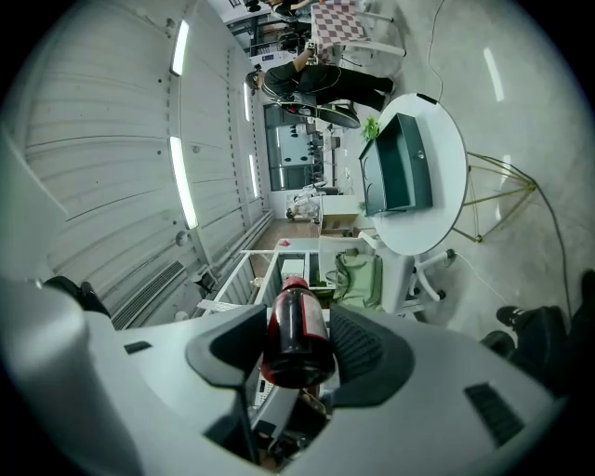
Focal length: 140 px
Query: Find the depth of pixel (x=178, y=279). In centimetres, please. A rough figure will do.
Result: 142
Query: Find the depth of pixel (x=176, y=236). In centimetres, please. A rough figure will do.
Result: 137
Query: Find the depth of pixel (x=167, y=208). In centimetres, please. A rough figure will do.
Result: 149
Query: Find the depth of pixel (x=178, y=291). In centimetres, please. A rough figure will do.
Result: 134
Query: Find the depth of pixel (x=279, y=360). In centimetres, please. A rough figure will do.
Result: 6
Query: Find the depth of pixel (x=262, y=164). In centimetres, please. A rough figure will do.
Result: 459
